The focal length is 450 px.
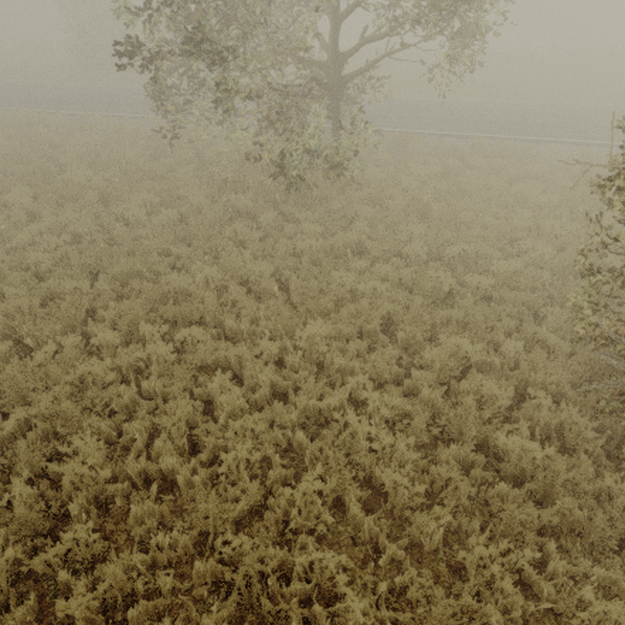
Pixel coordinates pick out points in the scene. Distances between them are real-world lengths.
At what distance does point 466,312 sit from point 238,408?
4582 millimetres

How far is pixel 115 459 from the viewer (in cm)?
547

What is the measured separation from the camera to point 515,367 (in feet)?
24.0

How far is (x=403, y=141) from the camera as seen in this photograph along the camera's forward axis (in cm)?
1655

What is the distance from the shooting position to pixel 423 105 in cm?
2229

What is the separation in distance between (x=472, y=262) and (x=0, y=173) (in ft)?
43.9

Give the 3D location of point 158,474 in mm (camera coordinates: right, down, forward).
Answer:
(-1900, 1971, 5538)

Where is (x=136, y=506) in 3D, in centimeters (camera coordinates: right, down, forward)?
(-193, 211, 494)

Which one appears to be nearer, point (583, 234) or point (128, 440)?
point (128, 440)

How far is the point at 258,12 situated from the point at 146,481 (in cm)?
830

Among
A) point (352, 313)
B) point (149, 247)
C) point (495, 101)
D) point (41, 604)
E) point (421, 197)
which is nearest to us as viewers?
point (41, 604)

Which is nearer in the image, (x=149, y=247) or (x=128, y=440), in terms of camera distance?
(x=128, y=440)

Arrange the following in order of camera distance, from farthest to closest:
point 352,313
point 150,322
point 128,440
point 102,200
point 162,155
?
1. point 162,155
2. point 102,200
3. point 352,313
4. point 150,322
5. point 128,440

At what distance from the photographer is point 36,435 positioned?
225 inches

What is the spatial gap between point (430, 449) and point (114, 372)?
481 cm

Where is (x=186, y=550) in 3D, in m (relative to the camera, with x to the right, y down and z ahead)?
(-1.36, 2.55, 4.89)

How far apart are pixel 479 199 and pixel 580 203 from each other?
2.50 metres

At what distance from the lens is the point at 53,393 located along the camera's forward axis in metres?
5.93

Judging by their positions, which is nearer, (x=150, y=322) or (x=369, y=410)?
(x=369, y=410)

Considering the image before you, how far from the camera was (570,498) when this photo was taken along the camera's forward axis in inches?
201

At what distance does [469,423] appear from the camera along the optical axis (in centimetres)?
586

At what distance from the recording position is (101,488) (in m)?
5.16
